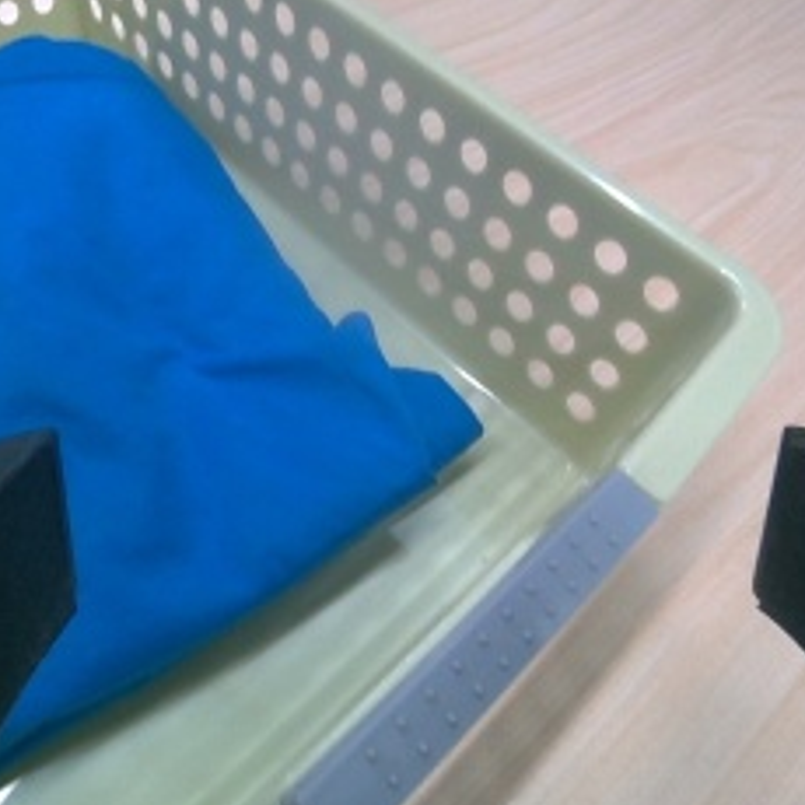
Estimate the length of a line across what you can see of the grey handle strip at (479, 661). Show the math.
True size ≈ 1.1 cm
Endpoints: (452, 634), (506, 688)
Size in the image = √((506 − 452)² + (688 − 634)²) = 76 px
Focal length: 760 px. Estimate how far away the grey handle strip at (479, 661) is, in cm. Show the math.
Distance = focal length × true size / size in the image = 760 × 1.1 / 76 = 11.0 cm
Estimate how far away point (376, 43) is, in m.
0.204
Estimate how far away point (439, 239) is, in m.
0.223
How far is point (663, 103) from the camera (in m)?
0.349
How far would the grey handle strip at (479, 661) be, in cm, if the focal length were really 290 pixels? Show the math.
Distance = focal length × true size / size in the image = 290 × 1.1 / 76 = 4.2 cm
